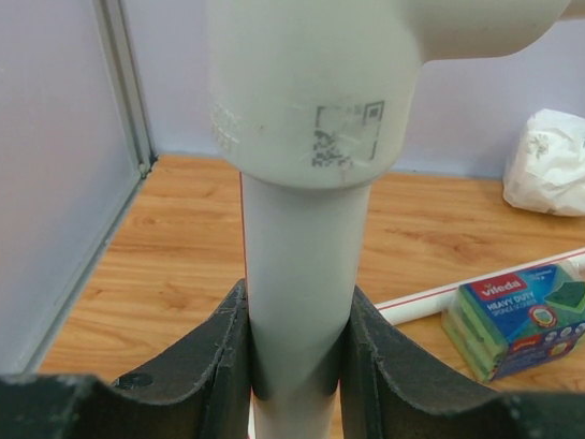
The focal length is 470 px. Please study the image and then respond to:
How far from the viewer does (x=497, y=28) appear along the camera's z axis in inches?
2.64

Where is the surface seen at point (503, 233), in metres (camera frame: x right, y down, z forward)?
(0.271, 0.018, 0.589)

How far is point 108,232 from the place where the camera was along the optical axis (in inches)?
24.37

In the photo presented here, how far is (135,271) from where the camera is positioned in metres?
0.532

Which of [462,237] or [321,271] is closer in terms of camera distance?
[321,271]

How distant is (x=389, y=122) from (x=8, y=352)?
52.4 centimetres

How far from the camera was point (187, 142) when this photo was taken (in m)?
0.730

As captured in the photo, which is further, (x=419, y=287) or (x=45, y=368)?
(x=419, y=287)

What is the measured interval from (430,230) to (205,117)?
1.199ft

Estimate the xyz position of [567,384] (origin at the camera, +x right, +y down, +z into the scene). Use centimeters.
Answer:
(26.2, 15.7, 42.8)

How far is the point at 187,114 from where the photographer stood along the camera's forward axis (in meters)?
0.699

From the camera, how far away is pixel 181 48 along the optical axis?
0.638 metres

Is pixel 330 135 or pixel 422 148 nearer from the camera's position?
pixel 330 135

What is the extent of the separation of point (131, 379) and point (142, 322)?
434 mm

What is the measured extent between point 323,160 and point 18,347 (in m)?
0.525

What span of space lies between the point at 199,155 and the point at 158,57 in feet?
0.501

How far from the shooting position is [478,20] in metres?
0.065

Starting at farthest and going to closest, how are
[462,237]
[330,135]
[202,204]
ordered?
[202,204], [462,237], [330,135]

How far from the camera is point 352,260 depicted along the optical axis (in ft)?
0.312

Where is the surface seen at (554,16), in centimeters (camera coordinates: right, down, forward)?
(3.8, -2.9, 6.7)

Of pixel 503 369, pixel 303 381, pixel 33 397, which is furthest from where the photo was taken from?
pixel 503 369

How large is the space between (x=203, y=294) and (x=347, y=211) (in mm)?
446

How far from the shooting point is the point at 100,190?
2.089 feet
